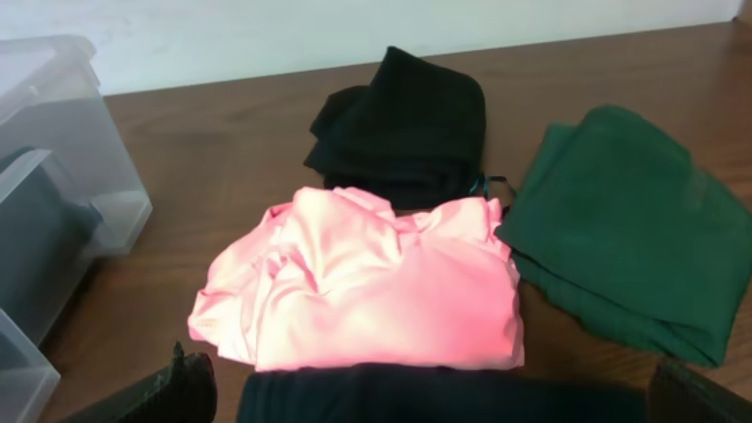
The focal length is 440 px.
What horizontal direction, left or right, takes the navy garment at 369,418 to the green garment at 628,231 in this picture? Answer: right
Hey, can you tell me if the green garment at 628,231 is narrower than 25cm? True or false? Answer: true
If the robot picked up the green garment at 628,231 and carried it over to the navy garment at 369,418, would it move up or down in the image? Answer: down
